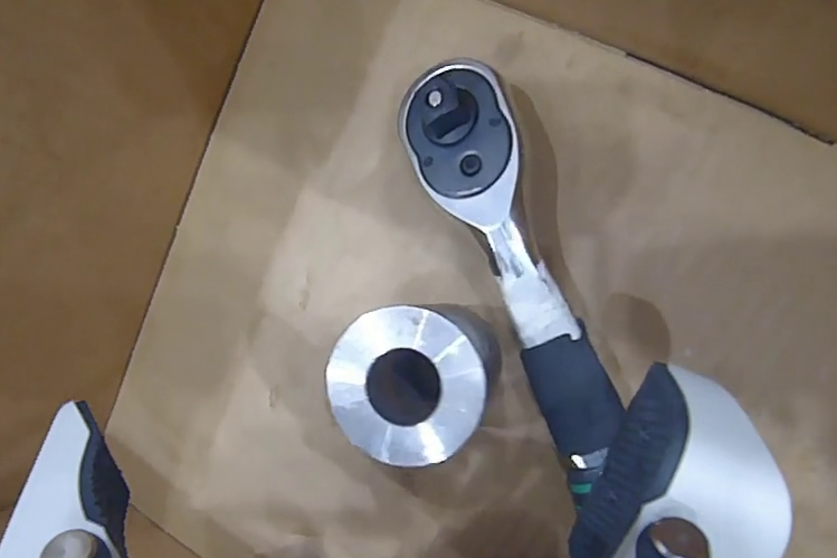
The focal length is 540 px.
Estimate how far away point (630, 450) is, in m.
0.10
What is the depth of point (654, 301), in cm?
14.9
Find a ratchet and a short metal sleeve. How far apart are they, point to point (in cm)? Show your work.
Ratchet: pixel (486, 204), depth ~ 14.0 cm
Short metal sleeve: pixel (408, 398), depth ~ 13.5 cm
Difference in the image plane ~ 5.4 cm
Depth difference = 14.0 - 13.5 = 0.5 cm
Distance = sqrt(difference in the image plane**2 + depth difference**2) = sqrt(5.4**2 + 0.5**2) = 5.4 cm
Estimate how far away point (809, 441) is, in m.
0.14
